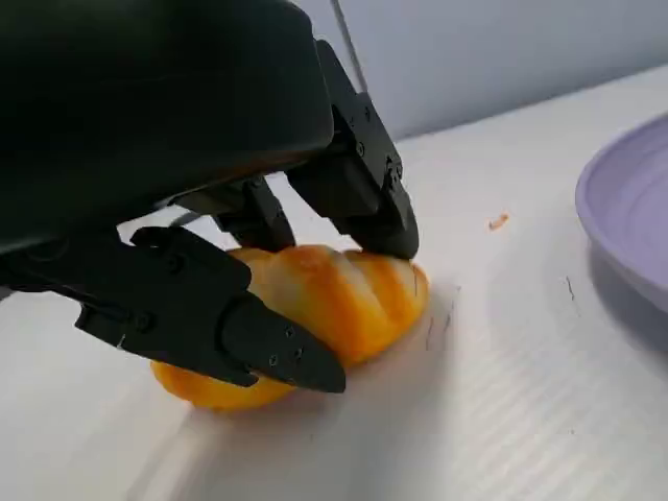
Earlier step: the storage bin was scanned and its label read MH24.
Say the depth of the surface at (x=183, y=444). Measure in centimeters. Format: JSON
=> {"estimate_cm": 15.2}
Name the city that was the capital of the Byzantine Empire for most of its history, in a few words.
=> Constantinople
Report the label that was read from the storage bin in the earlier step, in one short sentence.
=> The storage bin's label read MH24.
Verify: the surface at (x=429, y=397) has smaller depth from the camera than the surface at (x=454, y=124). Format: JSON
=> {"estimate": true}
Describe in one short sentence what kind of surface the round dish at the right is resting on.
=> The round dish is resting on a flat white surface.
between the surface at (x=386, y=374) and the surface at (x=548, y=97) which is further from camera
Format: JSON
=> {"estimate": "surface at (x=548, y=97)"}
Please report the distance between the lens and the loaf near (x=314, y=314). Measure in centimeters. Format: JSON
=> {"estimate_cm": 13.4}
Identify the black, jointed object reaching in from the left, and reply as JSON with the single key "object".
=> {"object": "robot gripper"}
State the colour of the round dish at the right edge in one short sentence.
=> The round dish is light purple.
